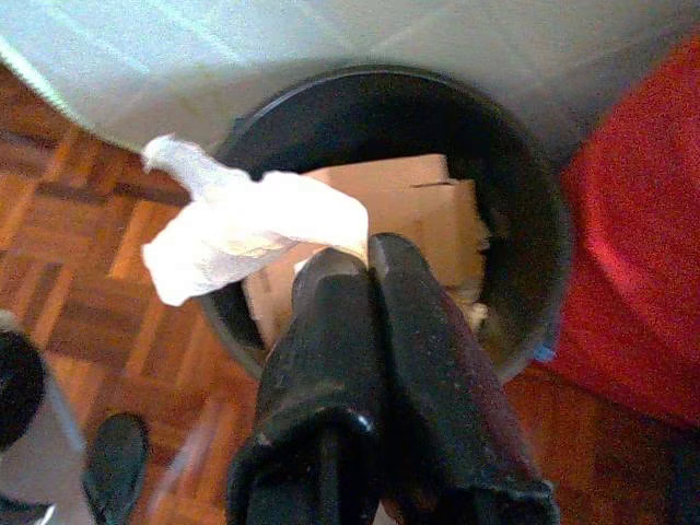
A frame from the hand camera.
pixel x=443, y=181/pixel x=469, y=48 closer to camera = pixel x=469, y=48
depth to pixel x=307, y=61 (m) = 0.421
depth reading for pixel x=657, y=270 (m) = 0.297
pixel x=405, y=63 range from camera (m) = 0.394
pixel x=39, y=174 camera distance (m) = 0.700
